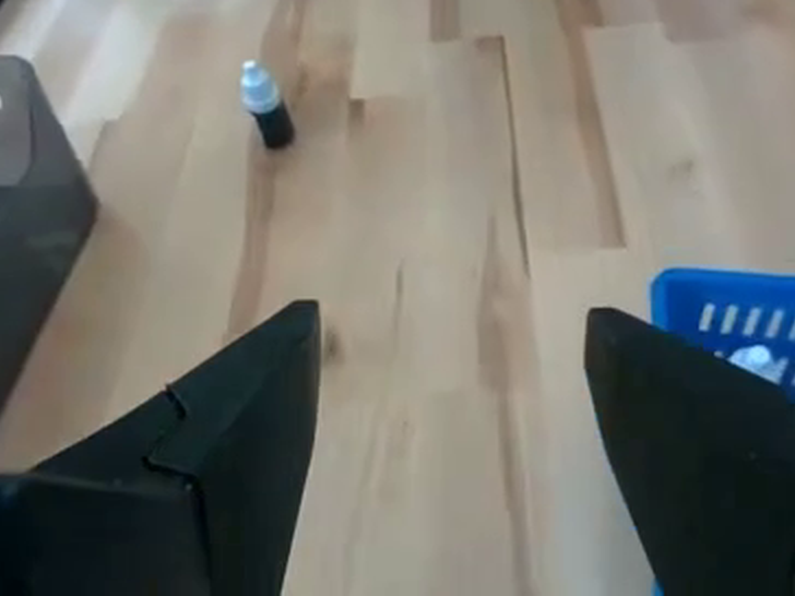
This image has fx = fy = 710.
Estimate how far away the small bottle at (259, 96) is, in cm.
37.8
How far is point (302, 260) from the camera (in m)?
0.33
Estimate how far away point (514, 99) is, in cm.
37.6
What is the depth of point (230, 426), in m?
0.07
